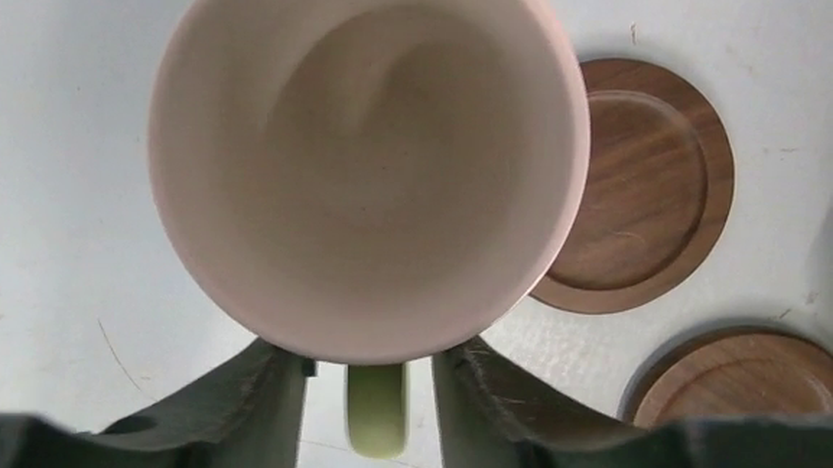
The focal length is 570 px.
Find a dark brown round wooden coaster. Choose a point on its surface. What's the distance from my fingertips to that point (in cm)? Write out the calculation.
Where the fingertips would meet: pixel (368, 323), depth: about 14.9 cm
Dark brown round wooden coaster: pixel (654, 207), depth: about 20.3 cm
Ahead = object depth - fingertip depth = 20.3 - 14.9 = 5.4 cm
Right of the fingertips: about 10.3 cm
Down from the fingertips: about -3.5 cm
Total distance = sqrt(ahead^2 + right^2 + down^2) = sqrt(5.4^2 + 10.3^2 + (-3.5)^2) = 12.1 cm
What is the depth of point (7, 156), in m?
0.210
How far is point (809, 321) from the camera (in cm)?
21.4
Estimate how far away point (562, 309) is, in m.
0.216
